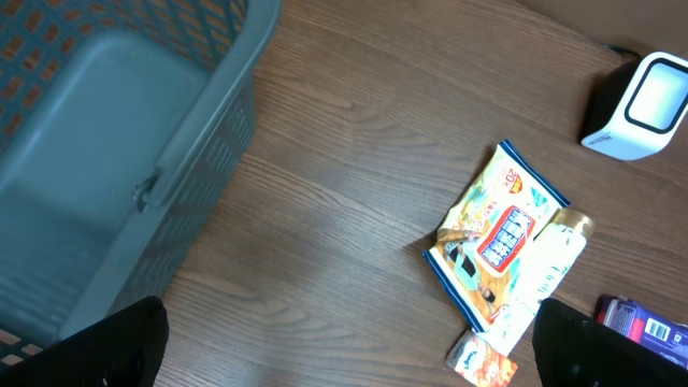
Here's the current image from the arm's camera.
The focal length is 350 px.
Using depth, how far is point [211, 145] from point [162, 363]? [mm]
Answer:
317 mm
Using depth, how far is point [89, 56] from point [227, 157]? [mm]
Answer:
237 mm
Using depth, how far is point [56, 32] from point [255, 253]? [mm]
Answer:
329 mm
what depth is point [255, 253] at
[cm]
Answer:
45.0 cm
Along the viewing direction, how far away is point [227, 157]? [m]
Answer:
0.352 m
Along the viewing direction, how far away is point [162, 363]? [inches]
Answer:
16.8 in
